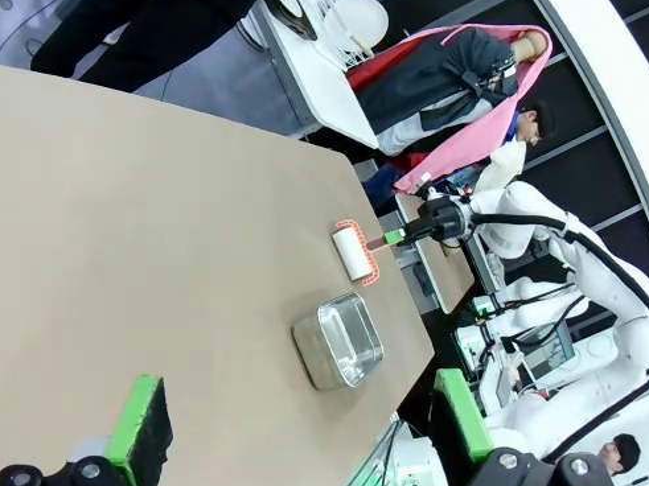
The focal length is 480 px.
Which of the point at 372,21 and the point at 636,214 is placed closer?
the point at 372,21

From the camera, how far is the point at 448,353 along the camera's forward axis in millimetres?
2101

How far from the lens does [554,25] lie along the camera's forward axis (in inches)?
161.30

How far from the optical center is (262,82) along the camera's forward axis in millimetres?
3347

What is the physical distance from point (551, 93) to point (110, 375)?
4.83 m

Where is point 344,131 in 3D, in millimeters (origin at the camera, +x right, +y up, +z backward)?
(65, 351, -1486)

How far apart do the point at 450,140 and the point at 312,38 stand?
0.83m

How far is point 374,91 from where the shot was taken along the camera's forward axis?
2078 millimetres

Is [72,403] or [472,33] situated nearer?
[72,403]

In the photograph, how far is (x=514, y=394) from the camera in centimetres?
272.3

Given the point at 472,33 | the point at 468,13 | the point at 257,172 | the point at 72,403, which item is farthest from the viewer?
the point at 468,13

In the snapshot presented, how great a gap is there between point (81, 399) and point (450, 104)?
1.96 metres

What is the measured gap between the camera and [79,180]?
44.5 centimetres

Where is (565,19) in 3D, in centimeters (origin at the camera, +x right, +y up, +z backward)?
(238.7, 218.9, -395.7)

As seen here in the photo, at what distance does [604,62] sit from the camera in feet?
12.62

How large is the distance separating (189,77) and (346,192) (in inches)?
68.37

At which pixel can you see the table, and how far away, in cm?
(72, 230), 41.3 cm

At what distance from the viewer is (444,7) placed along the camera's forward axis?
4.60 meters
